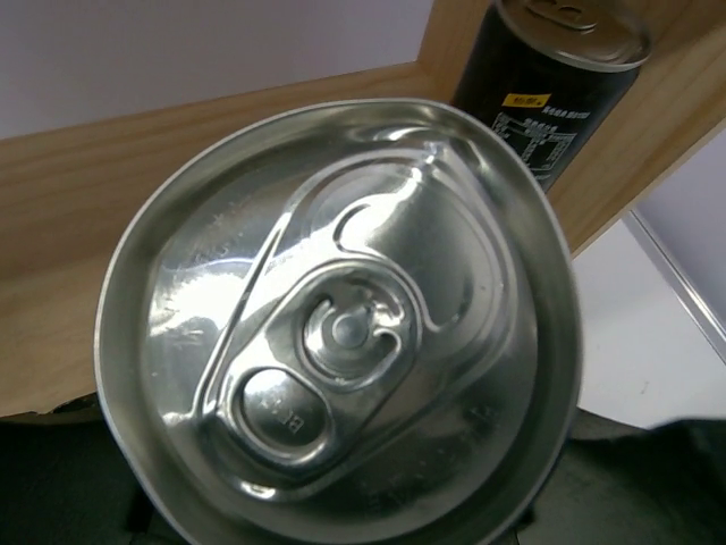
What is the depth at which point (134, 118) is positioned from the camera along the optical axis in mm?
282

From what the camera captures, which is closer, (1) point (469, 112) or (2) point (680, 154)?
(1) point (469, 112)

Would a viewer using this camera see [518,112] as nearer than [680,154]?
Yes

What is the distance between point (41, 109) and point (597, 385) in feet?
1.870

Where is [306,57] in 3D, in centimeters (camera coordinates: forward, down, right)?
(37.7, -18.6, -4.7)

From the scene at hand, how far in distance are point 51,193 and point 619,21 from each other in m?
0.285

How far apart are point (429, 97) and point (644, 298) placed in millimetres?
403

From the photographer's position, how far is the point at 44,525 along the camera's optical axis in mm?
28

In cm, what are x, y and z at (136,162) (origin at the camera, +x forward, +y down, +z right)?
(26.8, -6.8, -13.6)

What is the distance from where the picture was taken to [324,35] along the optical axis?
1.233 feet

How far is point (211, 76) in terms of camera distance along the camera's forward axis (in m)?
0.351

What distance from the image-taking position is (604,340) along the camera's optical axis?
51.2cm

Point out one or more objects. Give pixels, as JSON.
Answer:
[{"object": "silver-topped can", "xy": [340, 328]}]

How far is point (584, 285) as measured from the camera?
54.3 centimetres

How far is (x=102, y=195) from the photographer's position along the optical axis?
254 millimetres

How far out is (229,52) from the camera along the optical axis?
34.8 centimetres

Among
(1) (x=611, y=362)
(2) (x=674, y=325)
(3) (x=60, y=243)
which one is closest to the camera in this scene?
(3) (x=60, y=243)

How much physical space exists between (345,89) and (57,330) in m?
0.242
